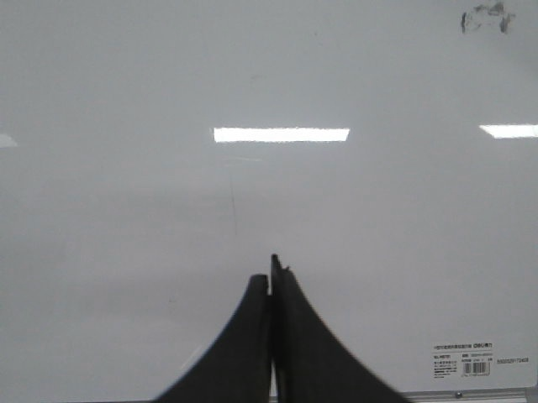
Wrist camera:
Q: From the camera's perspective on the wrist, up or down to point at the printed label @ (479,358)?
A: Down
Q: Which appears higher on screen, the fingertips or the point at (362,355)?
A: The fingertips
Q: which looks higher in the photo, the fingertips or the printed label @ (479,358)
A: The fingertips
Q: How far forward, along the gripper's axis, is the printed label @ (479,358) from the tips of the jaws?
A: Approx. 16.1cm
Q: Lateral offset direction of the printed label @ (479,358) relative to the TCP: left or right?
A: Right
